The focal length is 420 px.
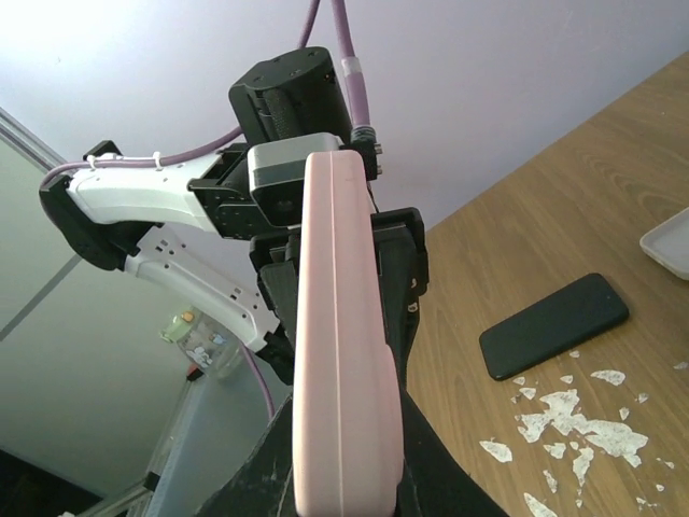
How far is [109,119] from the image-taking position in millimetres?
715

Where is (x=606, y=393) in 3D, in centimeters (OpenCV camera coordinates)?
(22.3, 11.4, 35.8)

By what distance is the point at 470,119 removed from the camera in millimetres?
709

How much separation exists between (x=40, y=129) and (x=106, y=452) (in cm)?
97.0

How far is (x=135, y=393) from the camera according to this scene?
1.12 m

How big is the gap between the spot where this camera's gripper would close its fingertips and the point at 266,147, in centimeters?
13.0

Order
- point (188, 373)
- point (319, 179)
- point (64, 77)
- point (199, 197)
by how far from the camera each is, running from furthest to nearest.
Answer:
point (188, 373)
point (64, 77)
point (199, 197)
point (319, 179)

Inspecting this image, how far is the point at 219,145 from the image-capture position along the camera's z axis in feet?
1.26

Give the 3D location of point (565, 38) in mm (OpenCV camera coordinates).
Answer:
(340, -343, 645)

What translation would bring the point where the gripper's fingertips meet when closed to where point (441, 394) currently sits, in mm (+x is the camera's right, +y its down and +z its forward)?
(109, 121, 385)

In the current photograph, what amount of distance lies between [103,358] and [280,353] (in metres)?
0.77

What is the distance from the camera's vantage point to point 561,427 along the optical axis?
365mm

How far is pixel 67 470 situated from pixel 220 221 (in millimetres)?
1377

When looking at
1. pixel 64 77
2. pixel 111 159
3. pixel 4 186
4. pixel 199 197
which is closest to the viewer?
pixel 199 197

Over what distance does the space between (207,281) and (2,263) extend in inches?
28.13

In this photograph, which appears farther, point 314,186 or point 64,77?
point 64,77

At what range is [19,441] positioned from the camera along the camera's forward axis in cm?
121.6

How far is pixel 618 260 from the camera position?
441 mm

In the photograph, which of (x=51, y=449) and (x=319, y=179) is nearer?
(x=319, y=179)

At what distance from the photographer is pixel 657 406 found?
32.6cm

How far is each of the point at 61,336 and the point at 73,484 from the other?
0.62 m

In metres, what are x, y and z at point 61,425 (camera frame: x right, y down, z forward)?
(-0.809, 0.471, 1.185)

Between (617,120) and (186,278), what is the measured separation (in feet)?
2.07

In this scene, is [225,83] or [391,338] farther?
[225,83]

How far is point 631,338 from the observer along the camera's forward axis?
1.230ft

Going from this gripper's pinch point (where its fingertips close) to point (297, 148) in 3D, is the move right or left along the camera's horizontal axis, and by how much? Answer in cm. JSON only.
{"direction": "left", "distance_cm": 2.2}

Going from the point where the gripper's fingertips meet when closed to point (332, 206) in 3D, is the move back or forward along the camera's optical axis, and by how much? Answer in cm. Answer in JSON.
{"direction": "back", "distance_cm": 2.0}
